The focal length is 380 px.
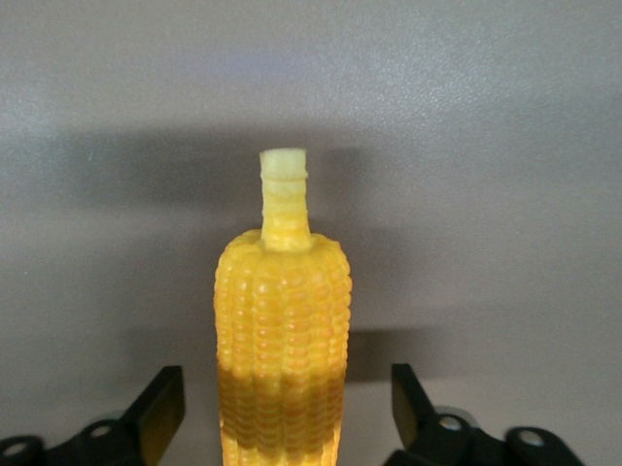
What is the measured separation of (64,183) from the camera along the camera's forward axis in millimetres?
150

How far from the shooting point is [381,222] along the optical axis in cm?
15.4

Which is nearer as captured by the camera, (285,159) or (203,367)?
(285,159)

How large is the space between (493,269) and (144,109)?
155 millimetres

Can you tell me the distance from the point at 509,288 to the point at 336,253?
84mm

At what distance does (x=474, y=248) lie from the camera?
0.513 ft

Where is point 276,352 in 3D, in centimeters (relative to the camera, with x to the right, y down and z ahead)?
(-1.2, 3.9, 12.4)

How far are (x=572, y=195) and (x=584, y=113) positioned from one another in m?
0.032

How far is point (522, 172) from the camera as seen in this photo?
0.148 metres

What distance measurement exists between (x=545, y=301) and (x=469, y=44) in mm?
111

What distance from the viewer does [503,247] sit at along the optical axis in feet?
0.513

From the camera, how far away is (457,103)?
14.1 cm

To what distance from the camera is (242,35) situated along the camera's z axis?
136 mm

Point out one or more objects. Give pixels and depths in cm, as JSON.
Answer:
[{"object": "corn", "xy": [283, 321], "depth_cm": 12.1}]

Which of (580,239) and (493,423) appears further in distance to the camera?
(493,423)

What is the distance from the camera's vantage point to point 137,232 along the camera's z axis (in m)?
0.156

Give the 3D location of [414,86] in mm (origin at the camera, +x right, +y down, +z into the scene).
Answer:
(38, -55, 140)
